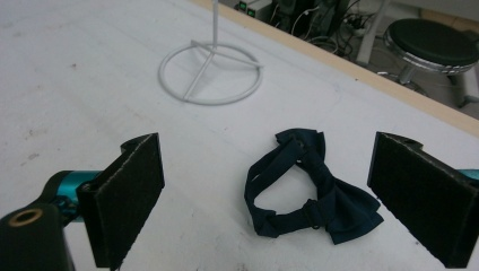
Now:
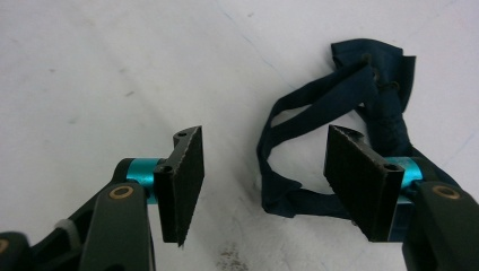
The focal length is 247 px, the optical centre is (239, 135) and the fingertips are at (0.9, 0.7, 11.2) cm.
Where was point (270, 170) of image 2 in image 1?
[255, 207]
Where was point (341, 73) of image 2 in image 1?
[281, 146]
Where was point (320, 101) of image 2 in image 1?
[273, 163]
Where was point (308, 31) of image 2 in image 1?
[261, 130]
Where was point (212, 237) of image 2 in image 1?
[228, 262]
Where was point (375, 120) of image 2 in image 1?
[310, 168]
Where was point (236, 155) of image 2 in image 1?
[233, 207]
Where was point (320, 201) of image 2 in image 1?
[290, 220]
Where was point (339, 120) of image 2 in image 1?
[288, 172]
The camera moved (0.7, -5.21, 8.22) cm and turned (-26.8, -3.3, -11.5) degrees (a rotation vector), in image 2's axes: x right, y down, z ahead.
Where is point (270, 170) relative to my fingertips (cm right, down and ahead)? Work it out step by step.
Same point in image 1: (255, 207)
Lens distortion: small
Without the rotation = (255, 207) rotated by (26.8, 3.3, 11.5) degrees = (266, 93)
Parallax in y = 93 − 170 = -77 px
Pixels from centre = 93 − 135 = -42 px
Depth = (focal length × move down − pixels from centre × move ahead) ÷ parallax = (247 × (-5.21) − (-42) × 8.22) ÷ (-77) = (-1286.87 − (-345.24)) ÷ (-77) = -941.63 ÷ (-77) = 12.2 cm
Right of the camera = (x − centre x) × depth ÷ focal length = (270 − 239) × 12.2 ÷ 247 = 1.5 cm
Down from the camera = (y − centre y) × depth ÷ focal length = (170 − 135) × 12.2 ÷ 247 = 1.7 cm
Offset = (right, down, depth) − fingertips = (1.5, 1.7, 12.2) − (0.9, 0.7, 11.2) = (0.6, 1.0, 1.0) cm
Would closing now pinch that exact spot? maybe
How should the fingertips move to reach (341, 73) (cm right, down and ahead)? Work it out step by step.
Same point in image 1: (281, 146)
Lens distortion: small
Without the rotation = (281, 146) rotated by (26.8, 3.3, 11.5) degrees = (309, 35)
Parallax in y = 35 − 73 = -38 px
Pixels from centre = 35 − 135 = -100 px
Depth = (focal length × move down − pixels from centre × move ahead) ÷ parallax = (247 × (-5.21) − (-100) × 8.22) ÷ (-38) = (-1286.87 − (-822)) ÷ (-38) = -464.87 ÷ (-38) = 12.2 cm
Right of the camera = (x − centre x) × depth ÷ focal length = (341 − 239) × 12.2 ÷ 247 = 5.0 cm
Down from the camera = (y − centre y) × depth ÷ focal length = (73 − 135) × 12.2 ÷ 247 = -3.1 cm
Offset = (right, down, depth) − fingertips = (5.0, -3.1, 12.2) − (0.9, 0.7, 11.2) = (4.1, -3.8, 1.0) cm
Would closing now pinch that exact spot? no
